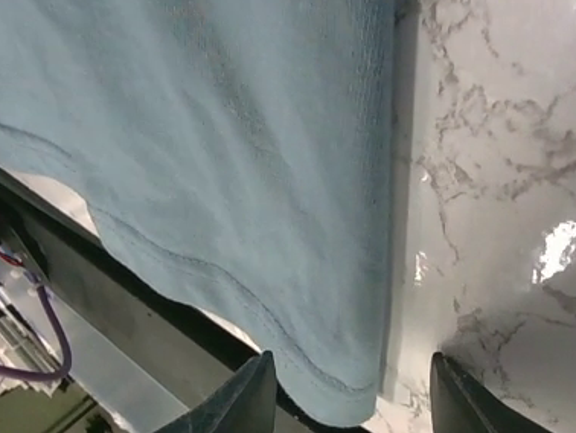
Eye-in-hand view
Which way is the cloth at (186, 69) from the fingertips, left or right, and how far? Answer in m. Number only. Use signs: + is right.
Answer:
-0.038
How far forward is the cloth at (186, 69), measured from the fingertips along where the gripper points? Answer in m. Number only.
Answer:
0.046
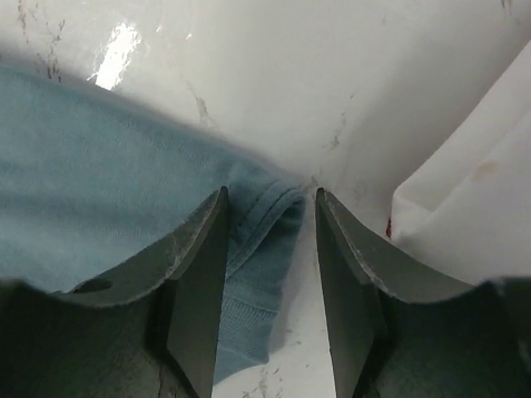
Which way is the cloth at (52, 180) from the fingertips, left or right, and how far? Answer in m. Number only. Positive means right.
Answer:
-0.082
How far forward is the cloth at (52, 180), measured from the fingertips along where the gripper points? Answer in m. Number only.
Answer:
0.014
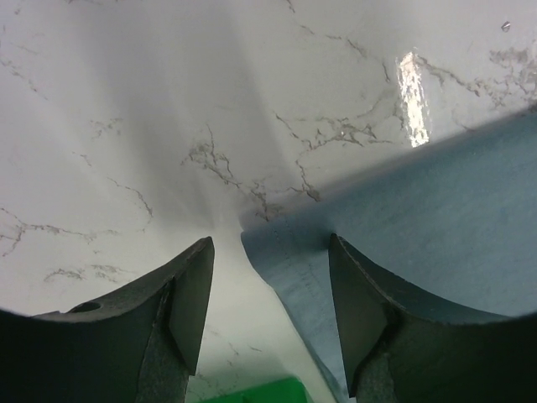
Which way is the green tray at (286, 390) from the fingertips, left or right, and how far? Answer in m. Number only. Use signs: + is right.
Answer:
+0.010
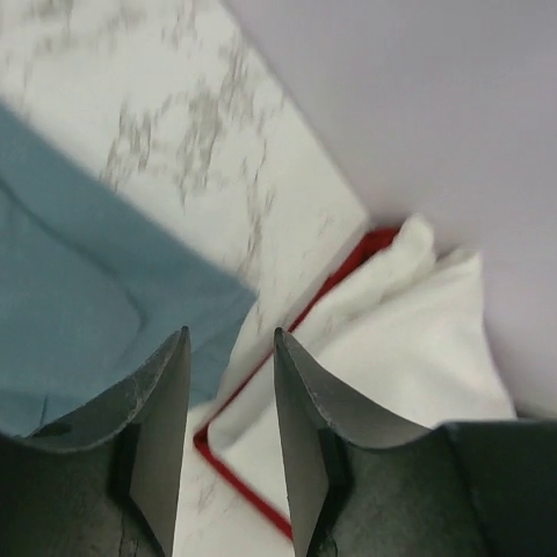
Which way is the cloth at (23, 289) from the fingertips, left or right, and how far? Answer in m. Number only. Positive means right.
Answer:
-0.111
